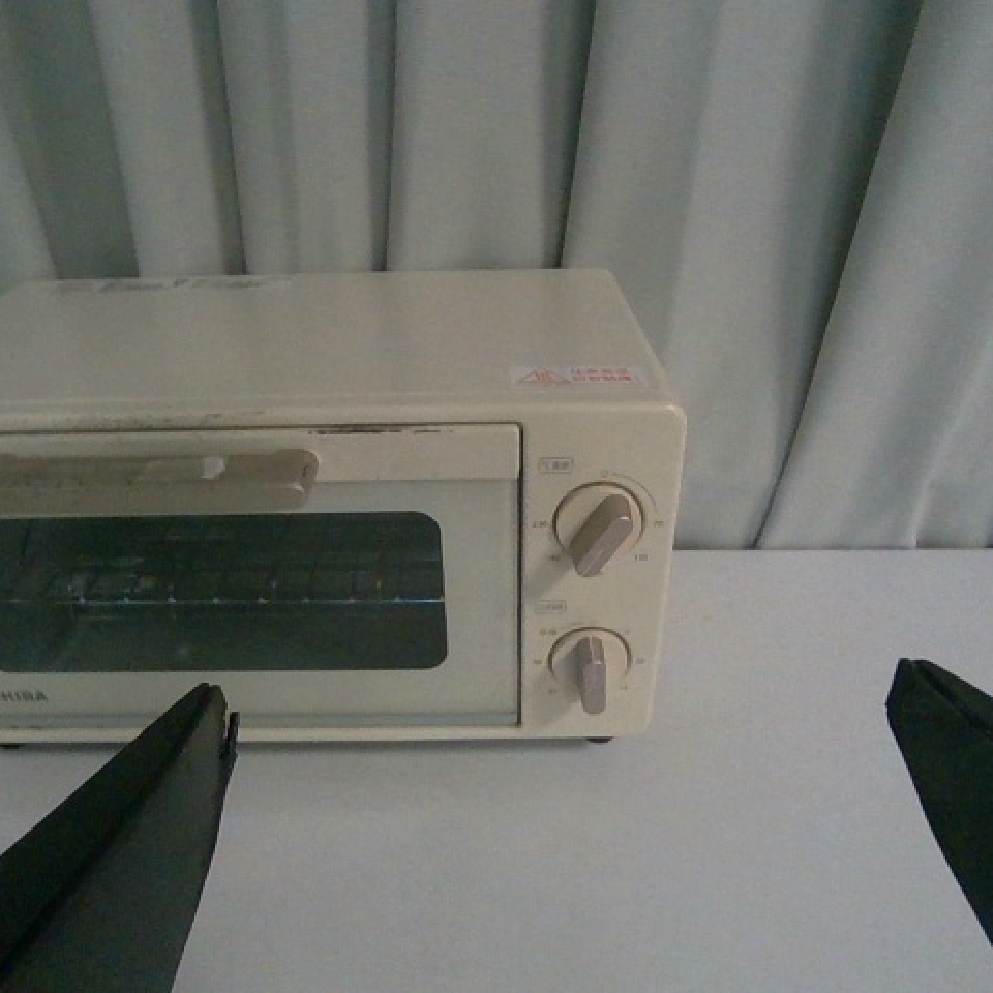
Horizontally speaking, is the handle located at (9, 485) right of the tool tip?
no

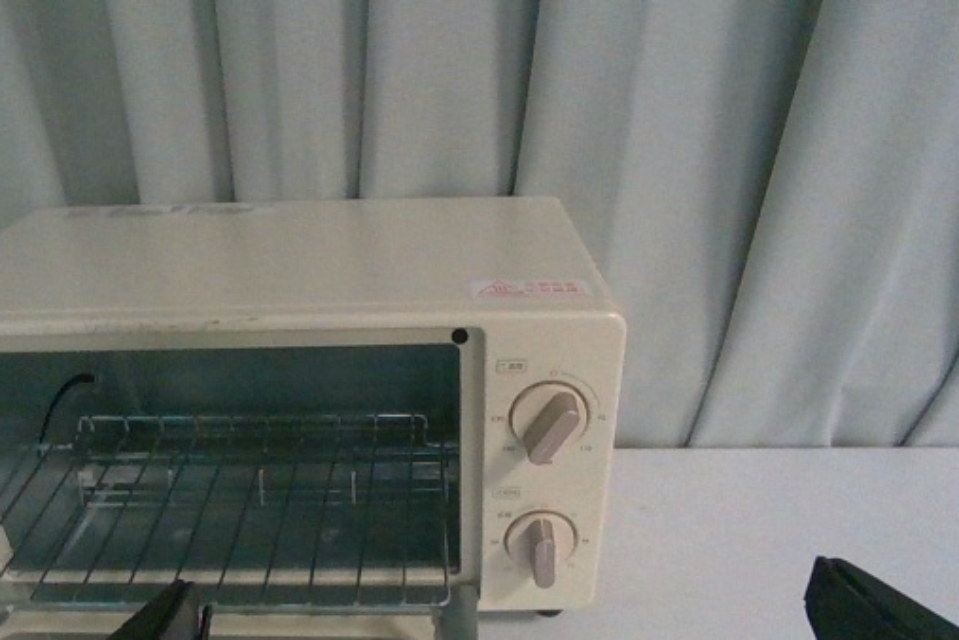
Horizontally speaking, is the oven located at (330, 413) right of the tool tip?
no

